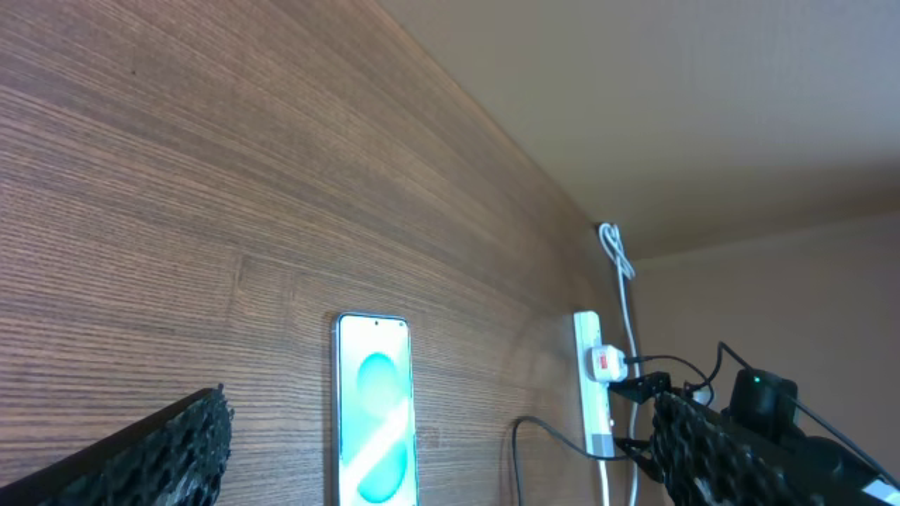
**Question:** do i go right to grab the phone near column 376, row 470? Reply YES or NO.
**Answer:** NO

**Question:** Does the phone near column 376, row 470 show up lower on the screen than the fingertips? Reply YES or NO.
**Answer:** YES

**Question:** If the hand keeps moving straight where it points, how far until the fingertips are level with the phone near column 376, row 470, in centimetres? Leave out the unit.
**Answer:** 12.8

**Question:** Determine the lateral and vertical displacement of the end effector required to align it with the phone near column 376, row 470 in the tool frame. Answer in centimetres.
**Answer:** 4.7 to the left, 17.9 down

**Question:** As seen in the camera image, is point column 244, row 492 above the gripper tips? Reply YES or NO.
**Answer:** NO

